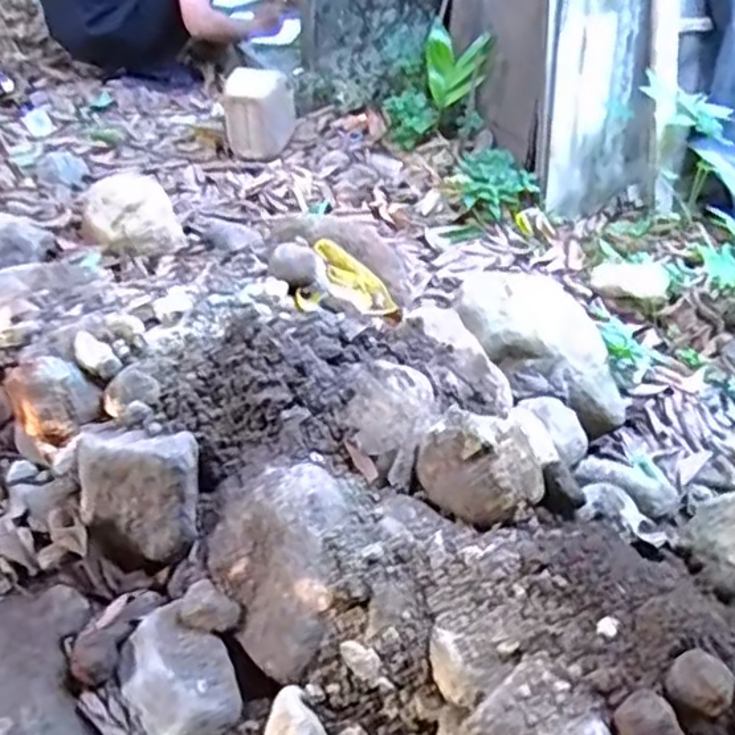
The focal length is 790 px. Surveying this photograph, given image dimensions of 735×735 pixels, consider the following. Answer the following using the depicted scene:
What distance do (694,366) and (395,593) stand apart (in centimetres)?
105.5

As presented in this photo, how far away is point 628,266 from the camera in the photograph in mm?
1829

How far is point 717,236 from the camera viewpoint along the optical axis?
1.875 meters

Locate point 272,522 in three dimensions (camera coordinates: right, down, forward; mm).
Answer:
(-104, 170, 860)

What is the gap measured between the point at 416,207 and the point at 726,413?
92.6 cm

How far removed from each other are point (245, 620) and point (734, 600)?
506mm

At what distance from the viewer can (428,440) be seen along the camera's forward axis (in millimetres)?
918

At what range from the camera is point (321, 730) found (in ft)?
2.475

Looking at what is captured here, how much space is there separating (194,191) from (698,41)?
1.356 m

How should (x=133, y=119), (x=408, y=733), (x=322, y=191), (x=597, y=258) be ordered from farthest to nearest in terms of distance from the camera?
(x=133, y=119) > (x=322, y=191) > (x=597, y=258) > (x=408, y=733)

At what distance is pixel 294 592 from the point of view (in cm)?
82.6

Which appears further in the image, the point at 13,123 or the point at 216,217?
the point at 13,123

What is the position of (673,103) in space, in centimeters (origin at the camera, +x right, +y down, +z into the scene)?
(72.5, -62.4, 186.3)

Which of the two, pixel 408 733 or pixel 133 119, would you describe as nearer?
pixel 408 733

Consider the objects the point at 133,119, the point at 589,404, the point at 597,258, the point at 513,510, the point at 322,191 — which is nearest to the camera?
the point at 513,510

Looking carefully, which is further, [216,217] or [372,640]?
[216,217]

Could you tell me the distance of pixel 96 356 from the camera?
40.70 inches

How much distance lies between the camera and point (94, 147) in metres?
2.115

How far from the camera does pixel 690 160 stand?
2.030m

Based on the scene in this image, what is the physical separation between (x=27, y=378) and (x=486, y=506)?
605 millimetres

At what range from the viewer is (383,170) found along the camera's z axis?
2077 mm

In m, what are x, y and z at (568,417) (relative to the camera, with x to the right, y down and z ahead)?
(0.280, 0.070, 1.090)

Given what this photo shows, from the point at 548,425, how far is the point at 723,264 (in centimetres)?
102.2
